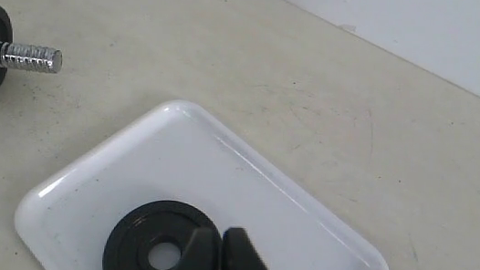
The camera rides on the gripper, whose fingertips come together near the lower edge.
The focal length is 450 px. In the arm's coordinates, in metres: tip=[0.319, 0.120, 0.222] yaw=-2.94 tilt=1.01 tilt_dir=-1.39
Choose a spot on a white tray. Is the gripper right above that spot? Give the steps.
White tray: at (176, 153)
Going straight down, the gripper lands: below the picture
Offset right in the picture ≈ -0.034 m
Offset up in the picture ≈ 0.202 m
Picture right, in the arm's axes = (cos(yaw), sin(yaw)) = (cos(-2.94), sin(-2.94)) = (-0.980, -0.200)
Picture up, in the arm's axes = (-sin(yaw), cos(yaw)) = (0.200, -0.980)
Move = offset right × picture right + offset up × picture up = -0.034 × (-0.980, -0.200) + 0.202 × (0.200, -0.980) = (0.074, -0.191) m
Goal = tip + move = (0.319, 0.120) + (0.074, -0.191) = (0.393, -0.071) m
Distance to move = √(0.074² + (-0.191)²) = 0.205 m
Lined up (within 0.02 m)? 0.205 ≥ 0.02, so no
